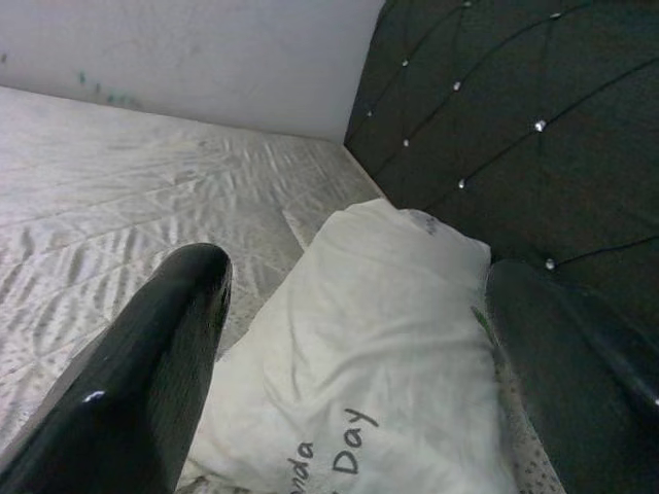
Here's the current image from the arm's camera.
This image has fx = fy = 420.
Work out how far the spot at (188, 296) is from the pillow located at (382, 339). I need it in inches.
They're about 15.5 inches apart.
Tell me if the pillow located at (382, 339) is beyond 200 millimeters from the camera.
yes
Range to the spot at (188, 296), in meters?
I'd say 0.076 meters.
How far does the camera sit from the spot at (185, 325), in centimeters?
The camera is 7.2 centimeters from the spot at (185, 325).
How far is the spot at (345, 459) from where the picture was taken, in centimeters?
It's roughly 37.2 centimeters from the lens.
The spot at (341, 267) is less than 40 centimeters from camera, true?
no
